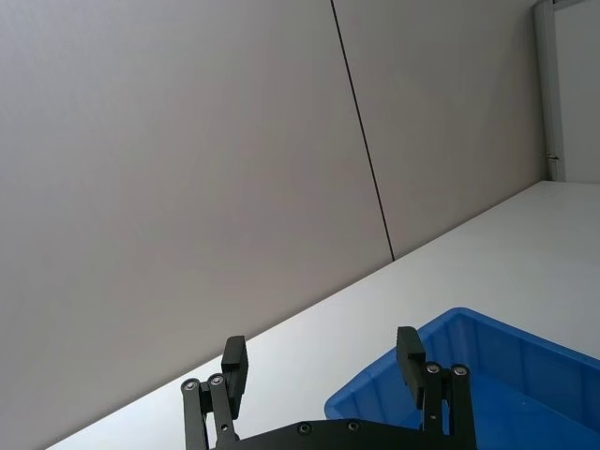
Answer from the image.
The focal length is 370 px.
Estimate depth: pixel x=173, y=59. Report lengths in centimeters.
45.0 centimeters
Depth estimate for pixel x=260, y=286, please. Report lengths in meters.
0.536 meters
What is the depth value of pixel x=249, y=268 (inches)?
20.7 inches
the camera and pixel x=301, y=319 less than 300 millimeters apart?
no
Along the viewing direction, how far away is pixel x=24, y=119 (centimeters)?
39.4 centimeters
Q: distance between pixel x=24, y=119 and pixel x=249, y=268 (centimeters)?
31.6 centimeters
